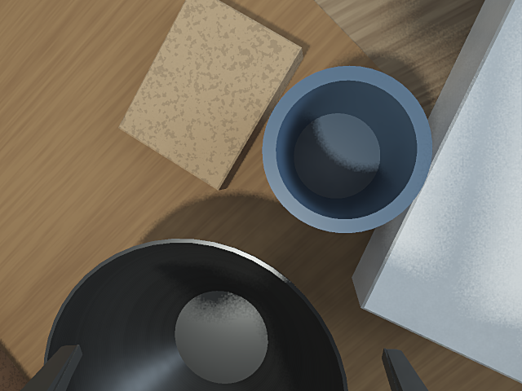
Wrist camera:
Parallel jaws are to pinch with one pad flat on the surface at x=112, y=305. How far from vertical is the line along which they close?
~56°
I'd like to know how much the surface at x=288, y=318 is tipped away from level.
~50°
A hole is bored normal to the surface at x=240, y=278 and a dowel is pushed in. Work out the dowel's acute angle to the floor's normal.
~48°
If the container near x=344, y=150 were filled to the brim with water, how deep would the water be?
~2.1 in
